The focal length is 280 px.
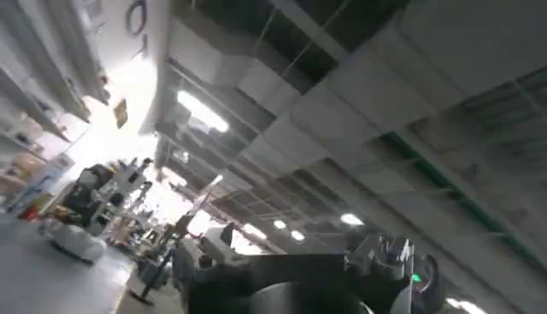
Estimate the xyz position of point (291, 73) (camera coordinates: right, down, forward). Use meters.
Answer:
(0.280, -1.670, 5.322)

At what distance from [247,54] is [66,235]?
399.4 centimetres

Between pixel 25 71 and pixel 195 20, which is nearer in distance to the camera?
pixel 25 71

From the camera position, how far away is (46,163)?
12.098 feet

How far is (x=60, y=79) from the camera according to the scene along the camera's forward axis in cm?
262.4

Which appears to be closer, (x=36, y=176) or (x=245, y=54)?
(x=36, y=176)

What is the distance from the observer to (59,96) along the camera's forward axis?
314.0 cm

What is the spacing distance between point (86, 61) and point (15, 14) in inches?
42.86

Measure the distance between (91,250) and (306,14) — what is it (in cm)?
438.0

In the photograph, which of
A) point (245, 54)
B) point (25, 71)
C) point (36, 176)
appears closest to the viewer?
point (25, 71)

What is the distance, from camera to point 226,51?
4.947 meters

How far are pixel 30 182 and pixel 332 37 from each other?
4.251 m

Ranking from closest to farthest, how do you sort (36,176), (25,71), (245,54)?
(25,71) → (36,176) → (245,54)

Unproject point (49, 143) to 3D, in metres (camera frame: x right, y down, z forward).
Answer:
(-2.959, -0.246, 3.648)

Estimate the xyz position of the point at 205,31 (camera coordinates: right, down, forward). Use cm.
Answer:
(-123.5, -227.4, 487.0)

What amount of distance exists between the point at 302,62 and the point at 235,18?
146.3 cm

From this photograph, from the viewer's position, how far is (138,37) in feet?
13.701

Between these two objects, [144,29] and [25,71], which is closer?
[25,71]

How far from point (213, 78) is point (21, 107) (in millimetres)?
3485

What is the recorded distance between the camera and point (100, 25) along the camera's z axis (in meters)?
3.138

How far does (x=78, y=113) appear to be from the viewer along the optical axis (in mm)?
3527

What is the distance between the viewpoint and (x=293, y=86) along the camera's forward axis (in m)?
5.275

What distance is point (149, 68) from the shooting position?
5.526m
